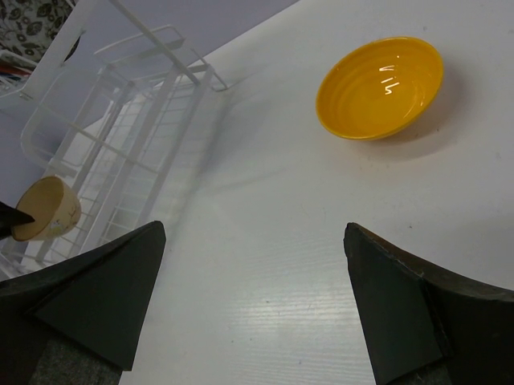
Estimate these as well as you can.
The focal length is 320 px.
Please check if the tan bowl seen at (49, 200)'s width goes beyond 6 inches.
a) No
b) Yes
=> a)
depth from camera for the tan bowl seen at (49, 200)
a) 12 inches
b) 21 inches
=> b)
